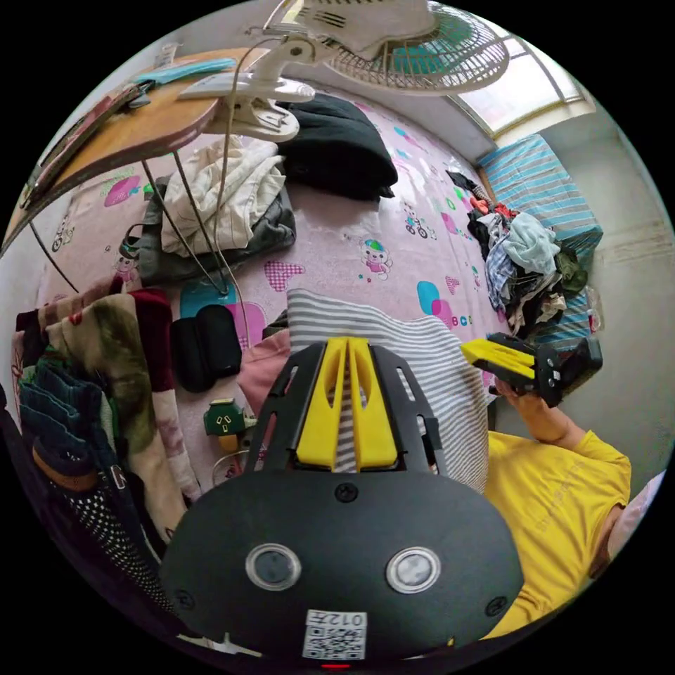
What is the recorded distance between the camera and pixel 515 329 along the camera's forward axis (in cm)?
109.2

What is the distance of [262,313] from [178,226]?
28.3 centimetres

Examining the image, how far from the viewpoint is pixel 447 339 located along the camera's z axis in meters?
0.294

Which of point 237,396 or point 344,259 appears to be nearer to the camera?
point 237,396

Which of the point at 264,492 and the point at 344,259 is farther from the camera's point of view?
the point at 344,259

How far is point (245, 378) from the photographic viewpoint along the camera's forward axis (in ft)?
0.858

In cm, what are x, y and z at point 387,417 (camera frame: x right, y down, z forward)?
(2.0, 3.0, 7.7)

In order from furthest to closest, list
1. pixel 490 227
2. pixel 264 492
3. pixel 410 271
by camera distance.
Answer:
pixel 490 227 → pixel 410 271 → pixel 264 492

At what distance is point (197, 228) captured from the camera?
0.320 meters

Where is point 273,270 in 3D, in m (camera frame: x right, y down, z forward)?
(-0.169, -0.186, 0.475)

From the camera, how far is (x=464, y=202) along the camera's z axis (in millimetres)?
1035

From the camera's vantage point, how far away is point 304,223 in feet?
1.715

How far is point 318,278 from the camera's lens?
52.6 cm

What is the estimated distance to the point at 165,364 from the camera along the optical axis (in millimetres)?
313

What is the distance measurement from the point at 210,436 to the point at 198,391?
0.370 ft

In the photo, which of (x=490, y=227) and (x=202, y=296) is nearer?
(x=202, y=296)

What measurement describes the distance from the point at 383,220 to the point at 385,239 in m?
0.091

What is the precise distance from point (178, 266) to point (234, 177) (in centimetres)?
23.9

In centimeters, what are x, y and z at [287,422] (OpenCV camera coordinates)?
(-2.0, 3.1, 7.3)

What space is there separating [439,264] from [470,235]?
0.553 metres

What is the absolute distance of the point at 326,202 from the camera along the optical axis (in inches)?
22.07

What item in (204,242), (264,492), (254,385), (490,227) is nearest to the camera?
(264,492)

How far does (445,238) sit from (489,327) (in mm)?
556
